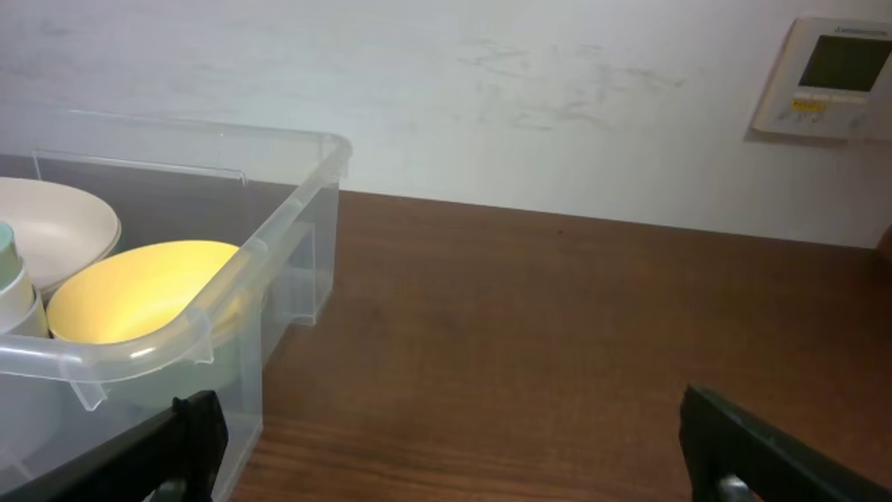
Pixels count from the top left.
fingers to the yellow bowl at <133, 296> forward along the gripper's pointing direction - 0.201 metres
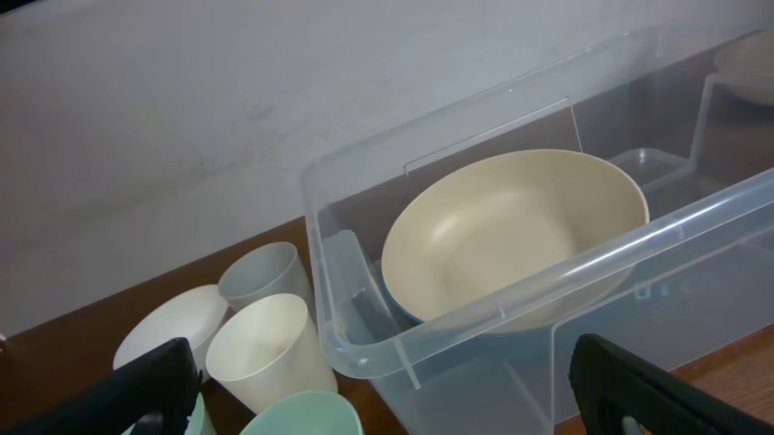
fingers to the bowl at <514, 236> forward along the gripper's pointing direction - 0.246 metres
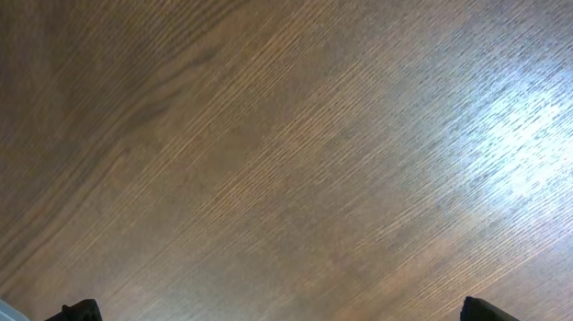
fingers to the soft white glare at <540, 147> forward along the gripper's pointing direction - 0.173 metres
